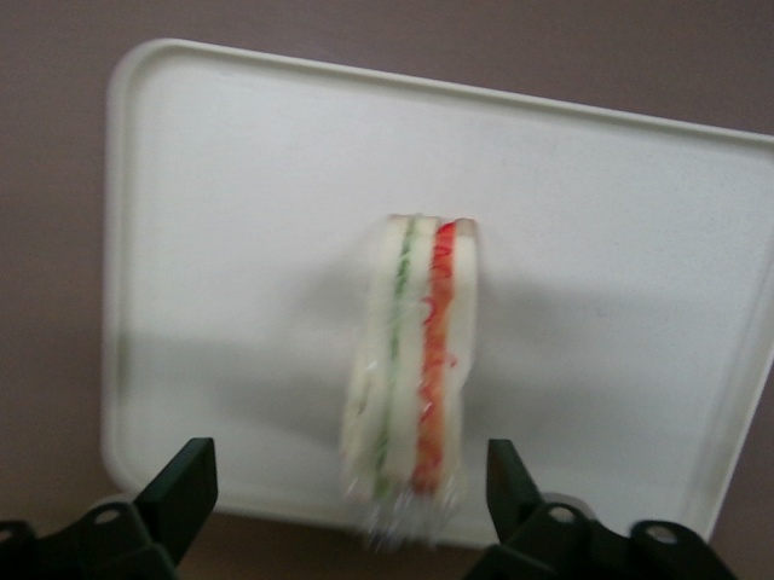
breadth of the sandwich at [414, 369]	5.6 centimetres
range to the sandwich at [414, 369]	22.6 centimetres
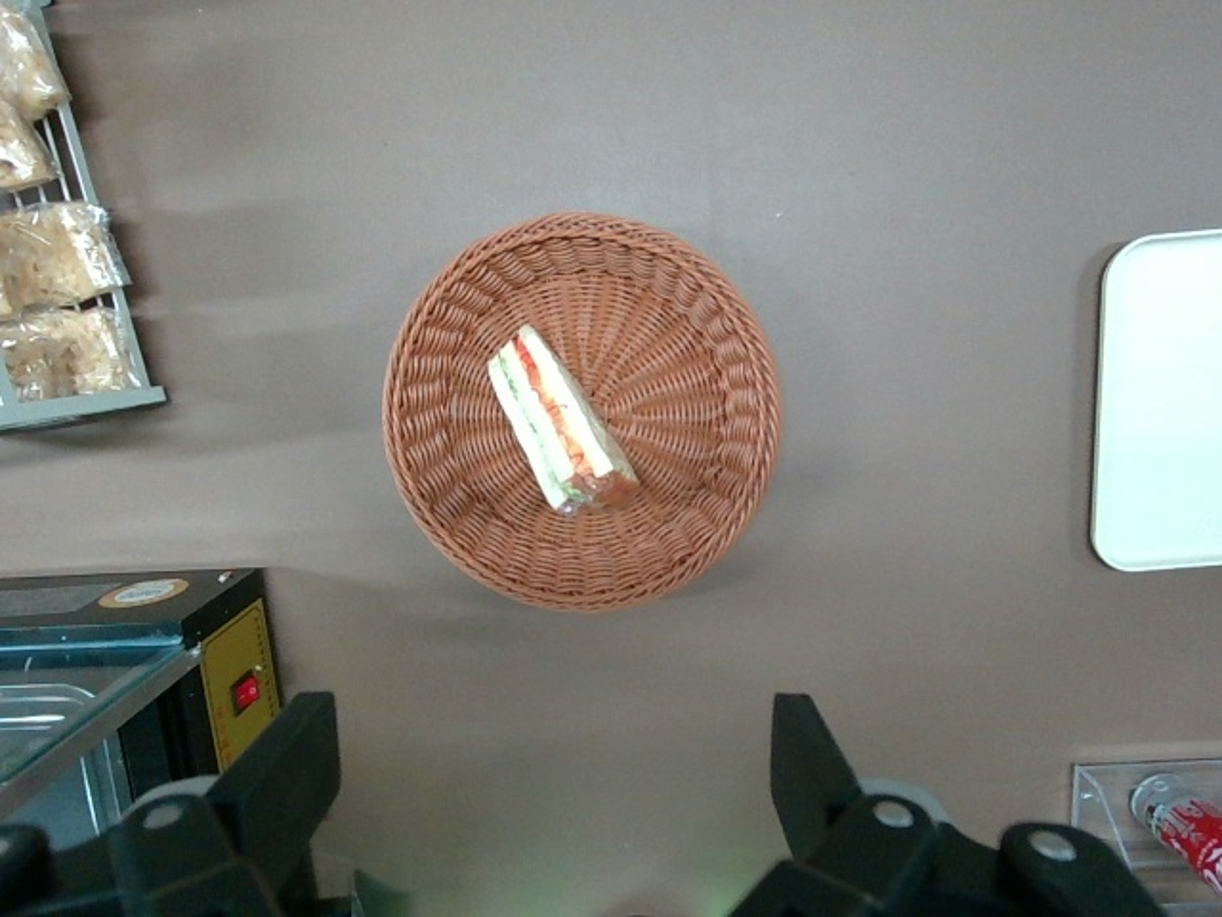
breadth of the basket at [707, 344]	29.4 centimetres
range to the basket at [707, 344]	56.8 centimetres
